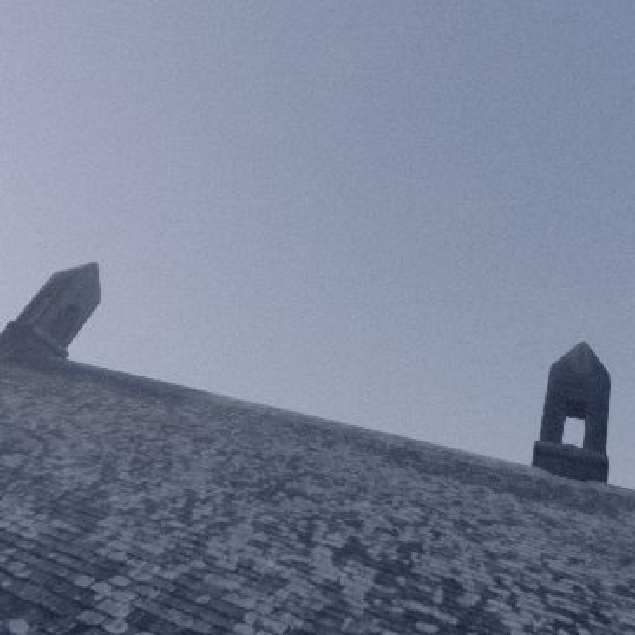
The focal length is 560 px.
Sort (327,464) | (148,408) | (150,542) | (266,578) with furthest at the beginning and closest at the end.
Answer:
(148,408) > (327,464) > (150,542) > (266,578)

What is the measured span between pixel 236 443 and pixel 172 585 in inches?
215

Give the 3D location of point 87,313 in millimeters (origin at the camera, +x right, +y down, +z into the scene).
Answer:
(-8773, -304, 23810)

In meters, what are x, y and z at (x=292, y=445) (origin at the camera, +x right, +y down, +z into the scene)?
(-0.49, 3.33, 15.59)

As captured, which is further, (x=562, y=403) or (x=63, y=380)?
(x=63, y=380)

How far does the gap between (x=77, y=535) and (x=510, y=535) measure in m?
8.36

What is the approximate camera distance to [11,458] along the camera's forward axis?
1448cm

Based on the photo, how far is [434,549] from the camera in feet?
36.6

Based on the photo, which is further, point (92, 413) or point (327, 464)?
point (92, 413)

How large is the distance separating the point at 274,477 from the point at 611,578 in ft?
24.1

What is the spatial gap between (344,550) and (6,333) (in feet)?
53.7

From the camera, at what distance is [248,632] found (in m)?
9.18

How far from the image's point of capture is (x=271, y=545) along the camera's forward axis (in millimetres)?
11191

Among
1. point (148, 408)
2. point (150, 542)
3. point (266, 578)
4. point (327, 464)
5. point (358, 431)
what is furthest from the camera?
point (148, 408)

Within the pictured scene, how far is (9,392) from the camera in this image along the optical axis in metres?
18.4

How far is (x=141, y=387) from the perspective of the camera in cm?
1935

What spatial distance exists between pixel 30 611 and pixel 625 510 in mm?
11717

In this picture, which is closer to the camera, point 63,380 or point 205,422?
point 205,422

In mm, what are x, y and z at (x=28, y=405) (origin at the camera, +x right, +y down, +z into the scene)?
(-7868, 2337, 17566)

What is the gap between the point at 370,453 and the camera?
15261 mm

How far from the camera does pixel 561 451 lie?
14.0 m

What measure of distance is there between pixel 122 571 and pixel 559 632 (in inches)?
286

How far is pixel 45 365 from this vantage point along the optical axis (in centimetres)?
2109
